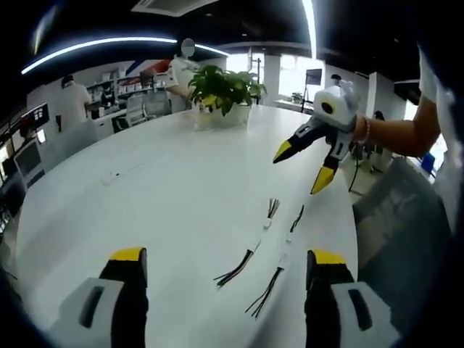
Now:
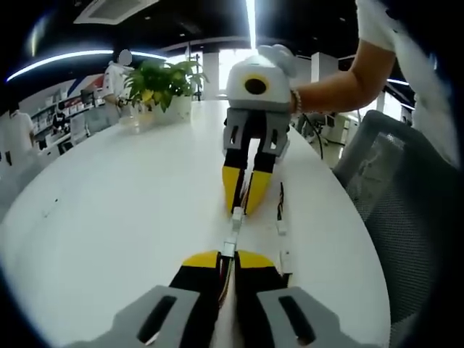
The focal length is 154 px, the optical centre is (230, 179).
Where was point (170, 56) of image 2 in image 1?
[232, 53]
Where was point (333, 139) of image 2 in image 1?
[378, 166]
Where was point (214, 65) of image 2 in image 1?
[276, 68]
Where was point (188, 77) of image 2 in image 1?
[248, 87]
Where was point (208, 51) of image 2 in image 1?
[270, 53]
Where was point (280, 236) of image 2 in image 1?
[287, 243]
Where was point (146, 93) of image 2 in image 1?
[209, 97]
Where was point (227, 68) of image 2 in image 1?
[288, 74]
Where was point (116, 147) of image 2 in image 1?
[176, 139]
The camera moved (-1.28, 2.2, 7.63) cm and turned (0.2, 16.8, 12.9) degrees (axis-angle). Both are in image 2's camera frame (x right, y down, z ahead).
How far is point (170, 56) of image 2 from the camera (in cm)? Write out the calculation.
Same point in image 1: (232, 53)
Lens distortion: too large to triangulate
Depth: about 379.9 cm
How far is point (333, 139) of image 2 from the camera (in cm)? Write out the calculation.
Same point in image 1: (378, 166)
Lens distortion: too large to triangulate
Depth: about 282.7 cm
